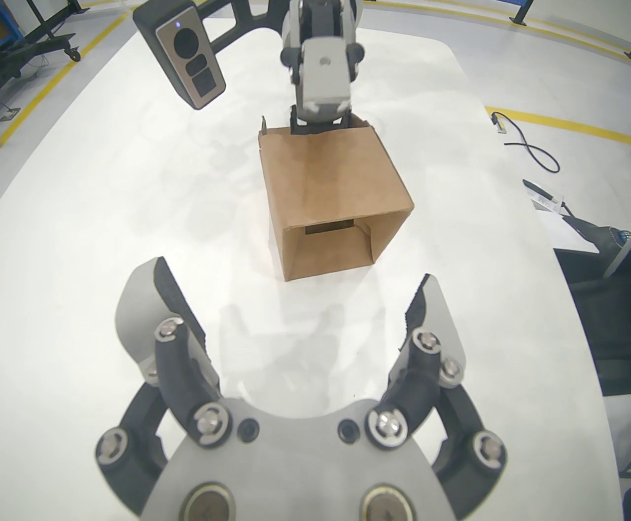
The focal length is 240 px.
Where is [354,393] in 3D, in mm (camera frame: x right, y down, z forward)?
(38, 91, 165)

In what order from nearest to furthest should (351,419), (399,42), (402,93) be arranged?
(351,419) < (402,93) < (399,42)

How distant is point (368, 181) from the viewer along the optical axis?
0.15m

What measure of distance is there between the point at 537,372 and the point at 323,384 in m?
0.17

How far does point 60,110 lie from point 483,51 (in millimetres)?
2980

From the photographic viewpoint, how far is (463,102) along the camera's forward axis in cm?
33.5

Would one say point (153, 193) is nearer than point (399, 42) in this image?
Yes

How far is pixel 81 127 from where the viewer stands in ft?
0.92

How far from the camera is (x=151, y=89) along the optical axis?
0.32 meters

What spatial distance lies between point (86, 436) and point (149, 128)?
318mm

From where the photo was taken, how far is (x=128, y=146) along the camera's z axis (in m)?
0.27

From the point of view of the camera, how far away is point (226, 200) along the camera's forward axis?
236 millimetres

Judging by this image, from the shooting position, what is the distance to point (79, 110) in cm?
29.3

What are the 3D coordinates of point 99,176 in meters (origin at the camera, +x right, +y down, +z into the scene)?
(-0.220, -0.096, 0.244)

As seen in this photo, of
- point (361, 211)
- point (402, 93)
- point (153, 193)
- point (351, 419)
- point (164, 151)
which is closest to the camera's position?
point (351, 419)

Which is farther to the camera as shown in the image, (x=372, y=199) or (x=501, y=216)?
(x=501, y=216)

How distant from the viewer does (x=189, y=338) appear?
0.08 meters

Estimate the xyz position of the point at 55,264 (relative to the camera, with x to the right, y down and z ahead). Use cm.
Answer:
(-22.1, -0.1, 19.8)

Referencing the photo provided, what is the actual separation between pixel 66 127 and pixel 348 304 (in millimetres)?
412

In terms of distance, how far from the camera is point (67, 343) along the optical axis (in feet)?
0.56

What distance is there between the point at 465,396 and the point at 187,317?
0.10 m

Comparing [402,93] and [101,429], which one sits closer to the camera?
[101,429]

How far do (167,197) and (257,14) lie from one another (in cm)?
17.6
